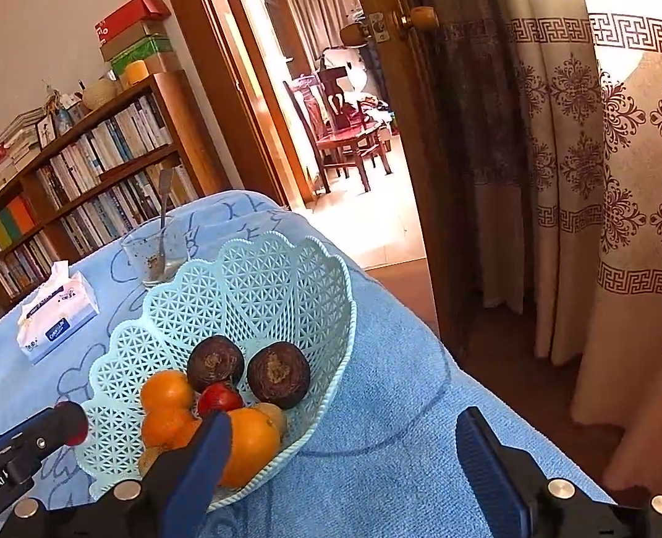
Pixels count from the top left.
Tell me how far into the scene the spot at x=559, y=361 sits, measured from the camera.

88.0 centimeters

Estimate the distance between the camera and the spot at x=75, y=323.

41.6 centimeters

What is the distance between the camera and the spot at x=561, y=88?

55.5 centimeters

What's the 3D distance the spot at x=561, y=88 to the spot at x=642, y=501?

84.7 centimeters

